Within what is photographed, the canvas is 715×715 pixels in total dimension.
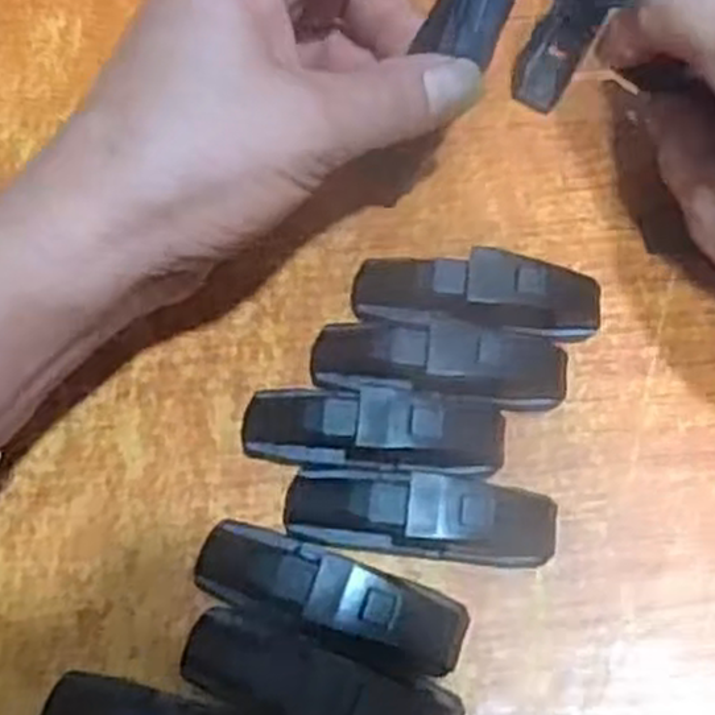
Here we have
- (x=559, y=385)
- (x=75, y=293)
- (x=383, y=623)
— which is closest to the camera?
(x=75, y=293)

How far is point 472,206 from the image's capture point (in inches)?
13.00

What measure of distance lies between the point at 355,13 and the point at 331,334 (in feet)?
0.324

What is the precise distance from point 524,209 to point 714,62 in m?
0.095

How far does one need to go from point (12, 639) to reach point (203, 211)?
0.134m

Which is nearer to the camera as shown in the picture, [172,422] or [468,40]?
[468,40]

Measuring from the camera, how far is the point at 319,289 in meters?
0.322

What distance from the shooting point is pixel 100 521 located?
0.304m

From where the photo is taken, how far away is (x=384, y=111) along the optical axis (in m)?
0.265

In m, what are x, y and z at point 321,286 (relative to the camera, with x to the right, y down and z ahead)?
(-0.011, -0.023, 0.322)

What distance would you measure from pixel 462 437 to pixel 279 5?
128 mm

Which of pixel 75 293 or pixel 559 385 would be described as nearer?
pixel 75 293

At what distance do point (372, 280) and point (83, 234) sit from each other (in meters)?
0.104

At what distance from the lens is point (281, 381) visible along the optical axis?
12.36 inches

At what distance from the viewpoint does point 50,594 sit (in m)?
0.298

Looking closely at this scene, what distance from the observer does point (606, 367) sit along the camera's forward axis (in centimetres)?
30.9

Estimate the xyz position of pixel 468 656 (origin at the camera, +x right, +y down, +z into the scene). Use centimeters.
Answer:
(3.1, 8.2, 28.8)

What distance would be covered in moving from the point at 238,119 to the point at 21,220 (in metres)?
0.054

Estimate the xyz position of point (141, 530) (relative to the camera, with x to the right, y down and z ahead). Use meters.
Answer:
(-0.060, 0.048, 0.302)

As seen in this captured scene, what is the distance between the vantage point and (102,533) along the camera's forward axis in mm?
303

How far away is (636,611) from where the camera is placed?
289 mm

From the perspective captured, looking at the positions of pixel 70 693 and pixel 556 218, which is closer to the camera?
pixel 70 693

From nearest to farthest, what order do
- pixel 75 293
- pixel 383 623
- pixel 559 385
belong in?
pixel 75 293 → pixel 383 623 → pixel 559 385
